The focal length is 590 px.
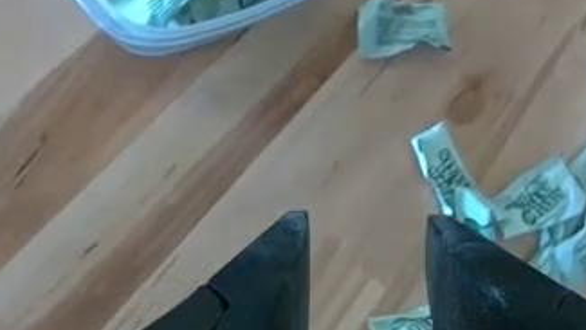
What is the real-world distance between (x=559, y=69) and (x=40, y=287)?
0.972ft

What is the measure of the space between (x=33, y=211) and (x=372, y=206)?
0.488 ft

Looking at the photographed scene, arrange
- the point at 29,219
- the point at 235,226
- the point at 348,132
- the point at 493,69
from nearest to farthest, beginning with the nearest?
the point at 29,219 < the point at 235,226 < the point at 348,132 < the point at 493,69

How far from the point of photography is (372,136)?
0.290m

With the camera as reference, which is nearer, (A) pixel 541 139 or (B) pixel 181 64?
(B) pixel 181 64

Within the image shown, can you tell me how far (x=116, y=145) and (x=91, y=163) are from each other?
0.041 ft

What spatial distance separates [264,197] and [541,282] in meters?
0.195

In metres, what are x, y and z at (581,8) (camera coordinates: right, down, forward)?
(0.181, -0.098, 0.353)

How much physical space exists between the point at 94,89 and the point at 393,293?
164 millimetres

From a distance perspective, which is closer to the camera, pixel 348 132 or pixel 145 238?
pixel 145 238

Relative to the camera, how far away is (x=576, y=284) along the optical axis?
0.308 metres

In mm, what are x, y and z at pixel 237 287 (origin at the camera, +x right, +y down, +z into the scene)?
(-7, 16, 76)

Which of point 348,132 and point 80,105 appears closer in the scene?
point 80,105

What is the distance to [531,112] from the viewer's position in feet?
1.067

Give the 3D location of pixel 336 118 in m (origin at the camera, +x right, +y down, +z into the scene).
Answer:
(0.021, -0.023, 0.285)

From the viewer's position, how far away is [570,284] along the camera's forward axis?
0.306m

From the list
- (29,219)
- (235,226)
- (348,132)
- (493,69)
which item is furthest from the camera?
(493,69)

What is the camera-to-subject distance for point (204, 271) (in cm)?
25.3

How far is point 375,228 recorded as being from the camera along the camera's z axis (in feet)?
0.925

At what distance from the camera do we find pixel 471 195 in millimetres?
287

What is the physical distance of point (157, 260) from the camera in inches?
9.75

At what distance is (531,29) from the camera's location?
0.337m

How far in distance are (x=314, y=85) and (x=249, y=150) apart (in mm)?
47
